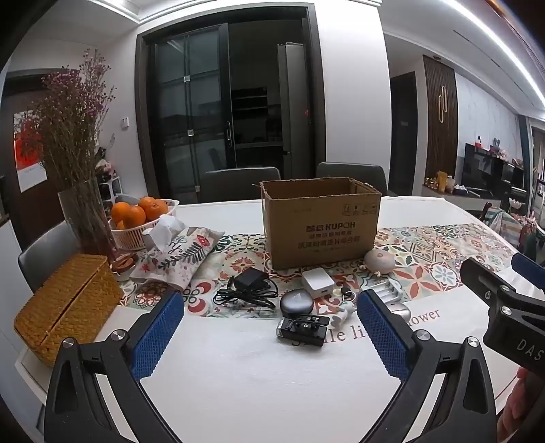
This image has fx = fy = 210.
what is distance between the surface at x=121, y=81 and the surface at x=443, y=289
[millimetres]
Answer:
around 2389 mm
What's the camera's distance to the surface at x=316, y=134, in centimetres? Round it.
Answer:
around 148 cm
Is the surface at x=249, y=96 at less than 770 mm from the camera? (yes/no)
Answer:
no
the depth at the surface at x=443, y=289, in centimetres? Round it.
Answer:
around 31 cm
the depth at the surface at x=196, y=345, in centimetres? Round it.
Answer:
around 27 cm
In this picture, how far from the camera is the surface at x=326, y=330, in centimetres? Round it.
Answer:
around 26 cm
